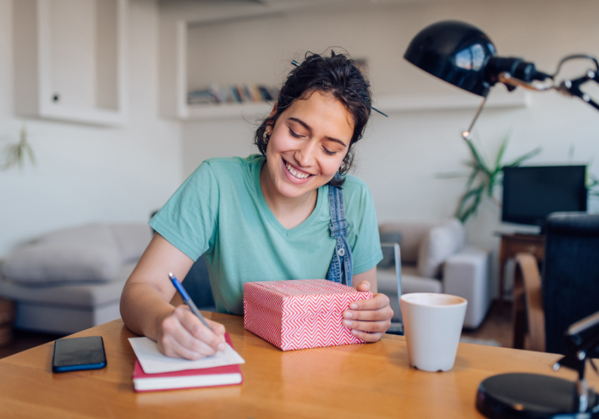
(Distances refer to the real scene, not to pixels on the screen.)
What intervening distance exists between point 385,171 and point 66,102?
2.82 meters

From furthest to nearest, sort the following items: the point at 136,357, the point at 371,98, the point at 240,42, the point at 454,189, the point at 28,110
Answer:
1. the point at 240,42
2. the point at 454,189
3. the point at 28,110
4. the point at 371,98
5. the point at 136,357

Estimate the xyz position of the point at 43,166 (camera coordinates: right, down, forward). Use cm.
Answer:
(-196, -33, 355)

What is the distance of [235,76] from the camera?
494cm

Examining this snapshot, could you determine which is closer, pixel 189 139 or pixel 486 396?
pixel 486 396

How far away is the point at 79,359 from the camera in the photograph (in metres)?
0.70

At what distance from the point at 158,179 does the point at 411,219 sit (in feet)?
8.56

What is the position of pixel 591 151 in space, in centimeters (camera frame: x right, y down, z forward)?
(235, -47, 373)

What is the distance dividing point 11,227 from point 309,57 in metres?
3.08

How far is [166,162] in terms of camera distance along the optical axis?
196 inches

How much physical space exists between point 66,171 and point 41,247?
1.08 m

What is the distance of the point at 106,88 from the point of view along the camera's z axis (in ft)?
13.5

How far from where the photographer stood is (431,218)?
4.26m

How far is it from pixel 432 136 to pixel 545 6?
4.46 ft

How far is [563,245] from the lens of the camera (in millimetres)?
1483

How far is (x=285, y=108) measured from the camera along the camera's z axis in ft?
3.67

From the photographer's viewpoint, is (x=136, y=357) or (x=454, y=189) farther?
(x=454, y=189)

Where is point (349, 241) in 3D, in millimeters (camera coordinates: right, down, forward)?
(134, 84, 1236)

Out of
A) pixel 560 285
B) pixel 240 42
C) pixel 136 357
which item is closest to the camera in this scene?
pixel 136 357

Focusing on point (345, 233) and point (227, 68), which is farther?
point (227, 68)

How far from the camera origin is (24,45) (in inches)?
131

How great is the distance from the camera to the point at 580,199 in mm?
3350

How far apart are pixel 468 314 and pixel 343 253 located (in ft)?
7.65
